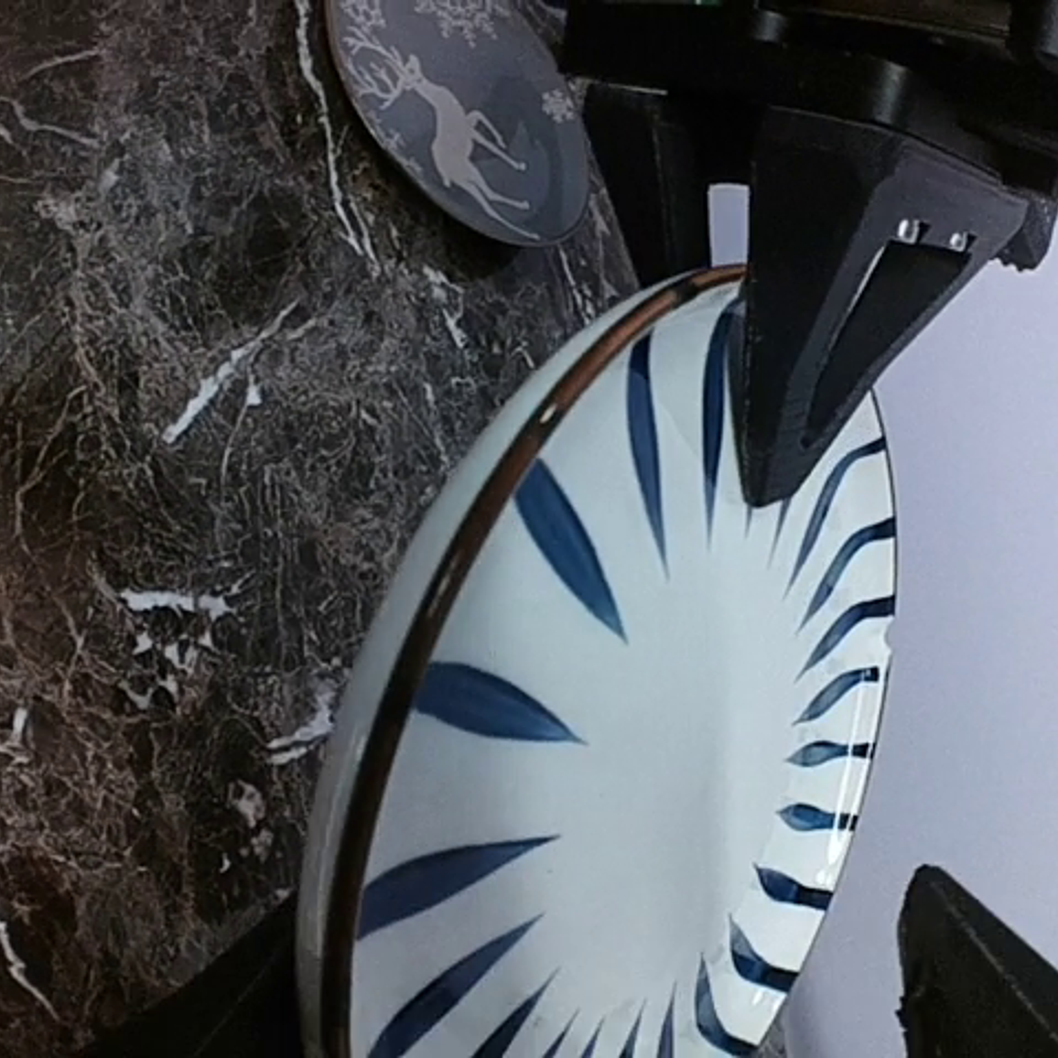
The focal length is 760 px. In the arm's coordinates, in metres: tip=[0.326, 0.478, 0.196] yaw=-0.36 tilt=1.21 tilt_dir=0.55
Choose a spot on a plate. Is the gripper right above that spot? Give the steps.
Plate: pixel (605, 739)
Where the gripper would land: (529, 904)
Offset right in the image ≈ 0.011 m
Offset up in the image ≈ 0.027 m
Image right, in the arm's axes = (cos(yaw), sin(yaw)) = (cos(-0.36), sin(-0.36)) = (0.936, -0.352)
Image up, in the arm's axes = (-sin(yaw), cos(yaw)) = (0.352, 0.936)
Move = offset right × image right + offset up × image up = 0.011 × (0.936, -0.352) + 0.027 × (0.352, 0.936) = (0.020, 0.021) m
Goal = tip + move = (0.326, 0.478) + (0.020, 0.021) = (0.346, 0.499) m
Length of the move = √(0.020² + 0.021²) = 0.029 m
Lined up (within 0.02 m)? 0.029 ≥ 0.02, so no
